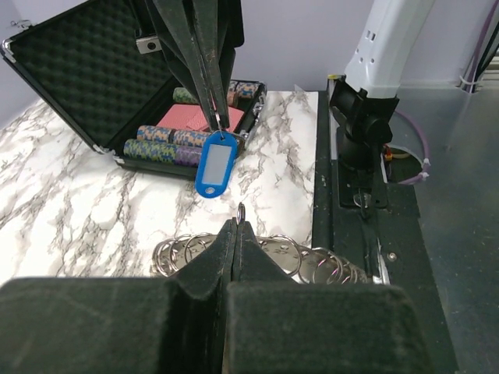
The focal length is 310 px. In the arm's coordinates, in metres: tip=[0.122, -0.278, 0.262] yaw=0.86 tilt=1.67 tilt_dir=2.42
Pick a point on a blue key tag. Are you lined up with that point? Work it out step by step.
Blue key tag: pixel (215, 165)
Going straight down, the gripper lands at: (268, 373)
Gap right in the picture ≈ -0.015 m
Gap up in the picture ≈ 0.050 m
Picture right, in the arm's axes = (cos(yaw), sin(yaw)) = (cos(0.86), sin(0.86)) = (0.652, 0.758)
Picture up, in the arm's axes = (-sin(yaw), cos(yaw)) = (-0.758, 0.652)
Move = gap right × picture right + gap up × picture up = -0.015 × (0.652, 0.758) + 0.050 × (-0.758, 0.652) = (-0.048, 0.021) m
Goal = tip + move = (0.122, -0.278) + (-0.048, 0.021) = (0.074, -0.257) m
Distance to move = √((-0.048)² + 0.021²) = 0.052 m
Lined up (within 0.02 m)? 0.052 ≥ 0.02, so no
